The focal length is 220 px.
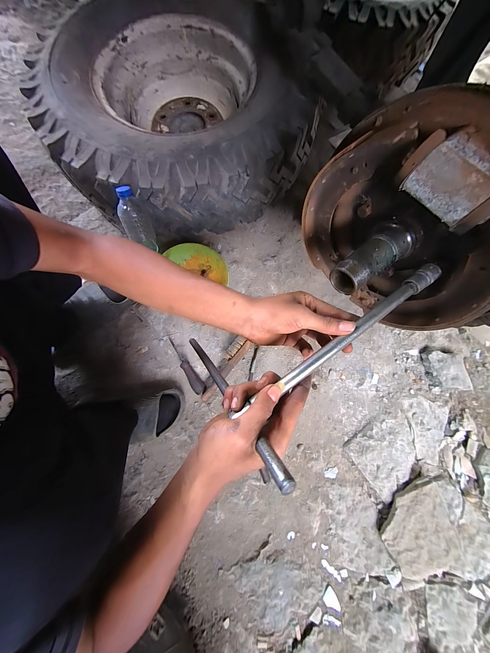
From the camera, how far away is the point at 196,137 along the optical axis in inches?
20.35

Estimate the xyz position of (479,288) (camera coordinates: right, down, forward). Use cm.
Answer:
(24.8, -4.0, 22.8)

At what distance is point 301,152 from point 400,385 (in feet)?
2.300

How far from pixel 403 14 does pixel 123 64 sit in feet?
2.877

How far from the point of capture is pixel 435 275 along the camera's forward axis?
0.260 m

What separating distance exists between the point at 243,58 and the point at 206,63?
151mm

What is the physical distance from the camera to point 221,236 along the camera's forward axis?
2.378 ft

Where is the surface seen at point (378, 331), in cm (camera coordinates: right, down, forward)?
(40.5, 1.6, 65.5)

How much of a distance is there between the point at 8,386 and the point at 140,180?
0.485m

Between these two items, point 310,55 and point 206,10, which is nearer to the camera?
point 310,55

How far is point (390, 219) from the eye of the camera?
278mm

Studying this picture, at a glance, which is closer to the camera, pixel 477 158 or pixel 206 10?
pixel 477 158

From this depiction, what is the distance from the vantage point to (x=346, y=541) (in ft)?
1.775

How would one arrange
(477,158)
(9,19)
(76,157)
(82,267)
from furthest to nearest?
(9,19)
(76,157)
(82,267)
(477,158)

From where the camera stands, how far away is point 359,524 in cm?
54.8

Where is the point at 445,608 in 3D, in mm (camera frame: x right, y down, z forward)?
(465, 655, 502)

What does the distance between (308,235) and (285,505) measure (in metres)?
0.630

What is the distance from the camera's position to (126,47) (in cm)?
62.7

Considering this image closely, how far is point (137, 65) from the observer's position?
657 mm

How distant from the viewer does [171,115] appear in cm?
72.2

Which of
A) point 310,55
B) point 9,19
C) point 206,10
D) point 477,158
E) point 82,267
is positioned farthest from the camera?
point 9,19

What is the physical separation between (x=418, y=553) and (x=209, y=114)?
1370mm

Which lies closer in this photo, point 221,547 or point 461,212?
point 461,212
